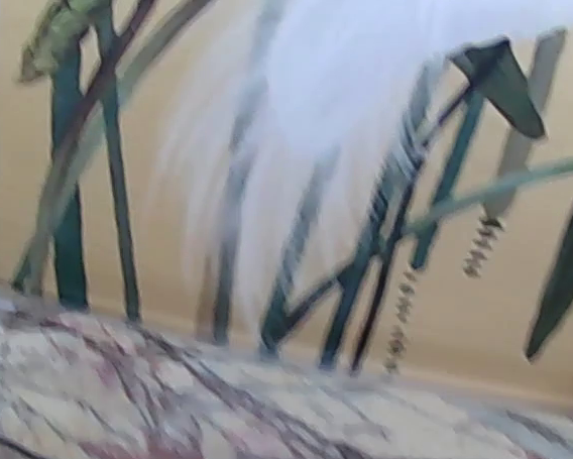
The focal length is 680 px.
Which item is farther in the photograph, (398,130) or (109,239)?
(109,239)

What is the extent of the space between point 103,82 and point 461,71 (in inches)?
10.48

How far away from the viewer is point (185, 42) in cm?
47.5

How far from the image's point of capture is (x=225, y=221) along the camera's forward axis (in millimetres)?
542

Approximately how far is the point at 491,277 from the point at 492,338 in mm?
64

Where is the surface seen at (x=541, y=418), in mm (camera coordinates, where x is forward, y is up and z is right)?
(562, -170, 228)

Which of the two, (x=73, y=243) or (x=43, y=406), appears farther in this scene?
(x=73, y=243)

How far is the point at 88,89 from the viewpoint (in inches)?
19.65

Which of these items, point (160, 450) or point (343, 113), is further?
point (343, 113)

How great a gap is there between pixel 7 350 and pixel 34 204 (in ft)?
0.42

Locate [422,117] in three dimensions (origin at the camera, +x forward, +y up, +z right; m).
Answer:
(0.484, 0.083, 0.098)

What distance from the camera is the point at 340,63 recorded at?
47.1 centimetres

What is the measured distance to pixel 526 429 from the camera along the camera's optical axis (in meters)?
0.55

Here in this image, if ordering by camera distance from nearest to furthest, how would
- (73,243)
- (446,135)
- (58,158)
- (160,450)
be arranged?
(160,450), (446,135), (58,158), (73,243)

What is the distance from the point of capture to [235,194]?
531mm

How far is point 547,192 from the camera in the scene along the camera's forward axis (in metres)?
0.50

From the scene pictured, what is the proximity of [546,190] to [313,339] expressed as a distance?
23.8 centimetres

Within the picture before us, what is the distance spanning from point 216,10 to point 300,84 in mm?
82

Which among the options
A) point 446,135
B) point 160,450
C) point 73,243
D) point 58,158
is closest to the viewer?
point 160,450

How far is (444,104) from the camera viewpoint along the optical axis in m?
0.48

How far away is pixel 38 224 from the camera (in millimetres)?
562

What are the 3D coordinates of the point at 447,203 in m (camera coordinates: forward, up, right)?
(0.515, 0.021, 0.124)

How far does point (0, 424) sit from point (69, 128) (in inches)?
9.18
